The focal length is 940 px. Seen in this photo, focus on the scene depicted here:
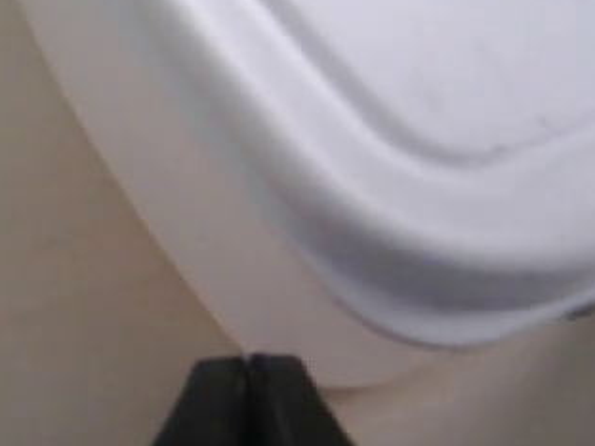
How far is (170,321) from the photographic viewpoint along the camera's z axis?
0.477 ft

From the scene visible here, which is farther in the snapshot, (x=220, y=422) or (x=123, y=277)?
(x=123, y=277)

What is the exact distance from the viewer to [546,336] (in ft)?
0.524

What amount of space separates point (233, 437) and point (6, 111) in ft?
0.271

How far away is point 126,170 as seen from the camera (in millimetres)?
149

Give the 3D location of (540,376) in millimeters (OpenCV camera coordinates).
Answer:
(39, 25, 157)

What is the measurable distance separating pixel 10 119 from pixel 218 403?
0.244 ft

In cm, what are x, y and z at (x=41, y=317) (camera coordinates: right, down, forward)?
(-3.9, 1.4, 14.1)

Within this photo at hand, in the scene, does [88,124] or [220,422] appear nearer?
[220,422]

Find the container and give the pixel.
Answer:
[431,50]

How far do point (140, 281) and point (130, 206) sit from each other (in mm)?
13

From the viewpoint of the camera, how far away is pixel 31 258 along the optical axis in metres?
0.144

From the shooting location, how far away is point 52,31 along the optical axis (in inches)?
6.10

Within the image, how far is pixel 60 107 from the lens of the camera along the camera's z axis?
0.156 meters

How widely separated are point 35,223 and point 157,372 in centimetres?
3.1

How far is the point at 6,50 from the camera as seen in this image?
6.23 inches

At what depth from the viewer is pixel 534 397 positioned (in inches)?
6.09
